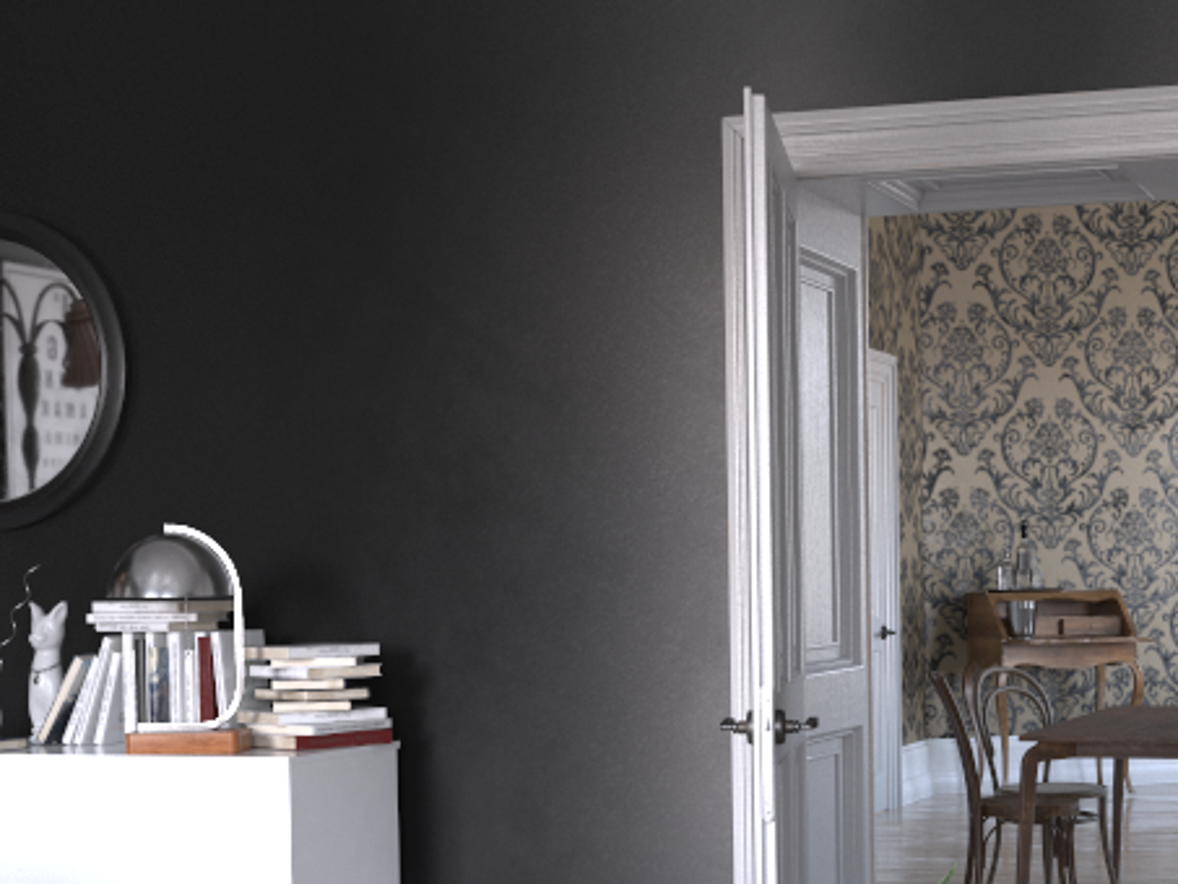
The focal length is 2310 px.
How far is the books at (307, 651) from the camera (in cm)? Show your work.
Opposite edges: (249, 655), (381, 651)
Actual size: about 35.4 cm
Apparent size = sqrt((381 - 249)^2 + (655 - 651)^2) = 132 px
Distance from the camera = focal length * actual size / apparent size = 2310 * 35.4 / 132 = 619.5 cm
